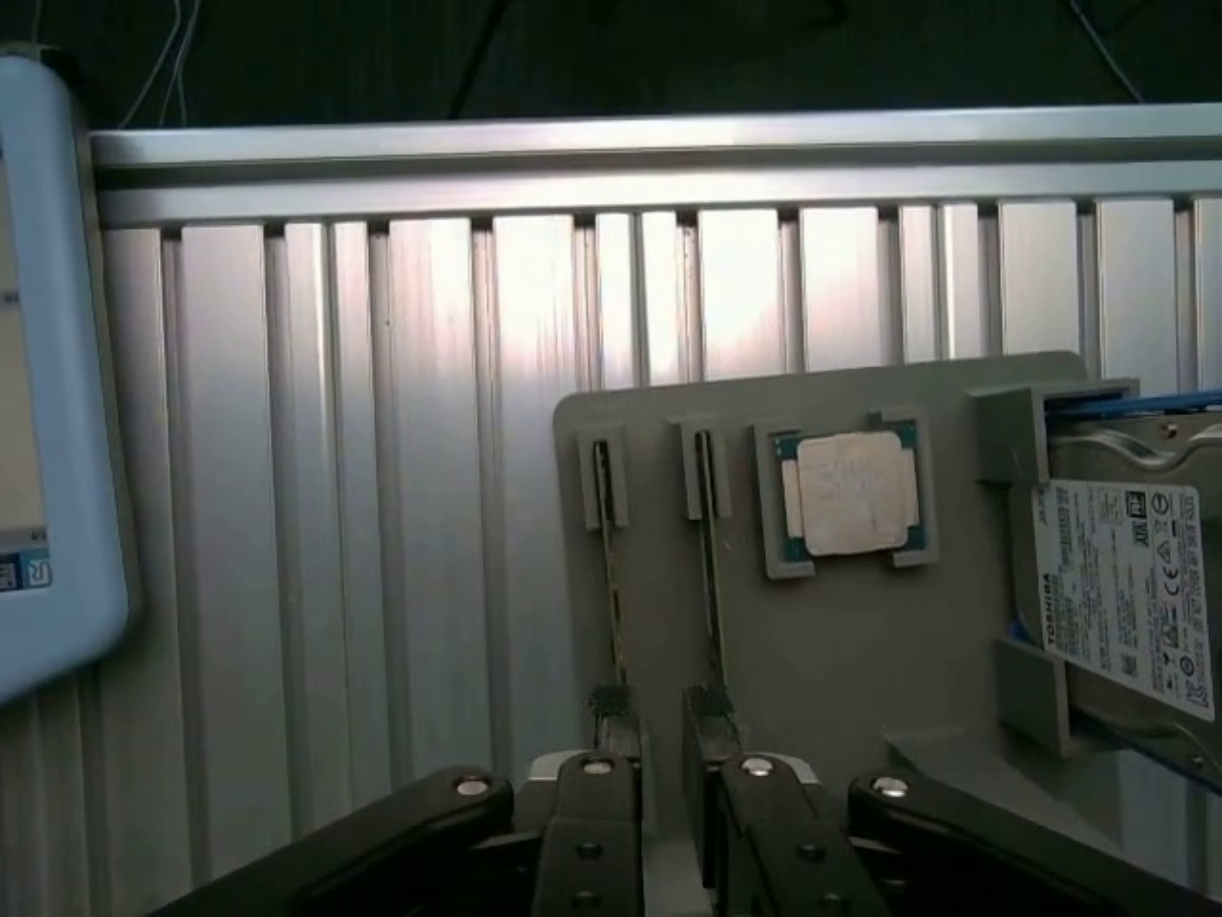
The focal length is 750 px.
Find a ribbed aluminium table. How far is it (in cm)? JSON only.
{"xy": [382, 478], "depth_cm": 29.2}
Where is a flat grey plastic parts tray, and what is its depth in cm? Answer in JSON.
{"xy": [842, 671], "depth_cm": 28.7}
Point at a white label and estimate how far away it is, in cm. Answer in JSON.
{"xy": [1117, 593], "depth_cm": 22.4}
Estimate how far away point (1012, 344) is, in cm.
29.6
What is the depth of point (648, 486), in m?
0.285
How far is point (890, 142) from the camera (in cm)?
29.5
